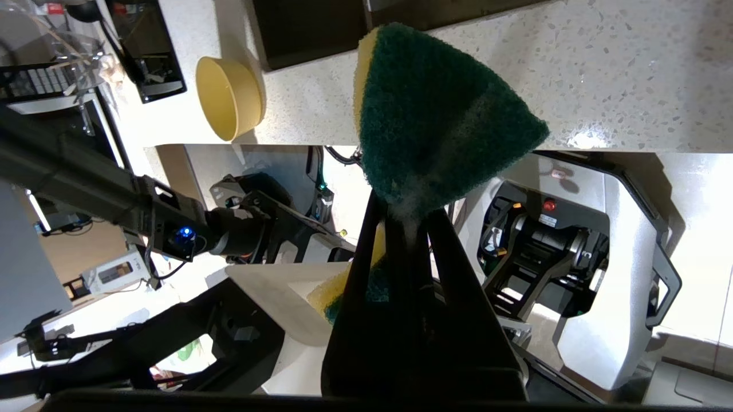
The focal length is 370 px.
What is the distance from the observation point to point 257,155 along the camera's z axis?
2.442m

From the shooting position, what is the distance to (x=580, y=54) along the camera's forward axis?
23.6 cm

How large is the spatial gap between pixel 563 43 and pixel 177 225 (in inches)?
20.43

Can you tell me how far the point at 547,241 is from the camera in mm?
982

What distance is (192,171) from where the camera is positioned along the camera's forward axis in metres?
3.345

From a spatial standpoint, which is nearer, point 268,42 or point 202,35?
point 268,42

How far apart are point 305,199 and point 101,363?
1.868m

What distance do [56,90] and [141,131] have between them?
0.982 feet

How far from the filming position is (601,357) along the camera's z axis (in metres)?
0.946

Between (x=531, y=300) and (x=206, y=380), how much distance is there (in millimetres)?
824

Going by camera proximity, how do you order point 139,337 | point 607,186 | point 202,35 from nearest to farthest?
point 139,337 → point 202,35 → point 607,186

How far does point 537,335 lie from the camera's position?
116.4 cm

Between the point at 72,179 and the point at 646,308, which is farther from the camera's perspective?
the point at 646,308

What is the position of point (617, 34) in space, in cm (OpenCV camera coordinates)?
(15.3, -10.5, 22.0)

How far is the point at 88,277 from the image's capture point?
6.396ft

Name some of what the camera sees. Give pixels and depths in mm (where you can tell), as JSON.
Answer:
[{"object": "sponge", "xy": [441, 120]}, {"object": "yellow bowl", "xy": [229, 96]}, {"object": "speckled counter", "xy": [601, 75], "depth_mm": 232}]

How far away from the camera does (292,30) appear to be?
529mm

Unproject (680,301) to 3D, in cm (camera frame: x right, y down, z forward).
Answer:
(86.7, 25.8, 99.8)
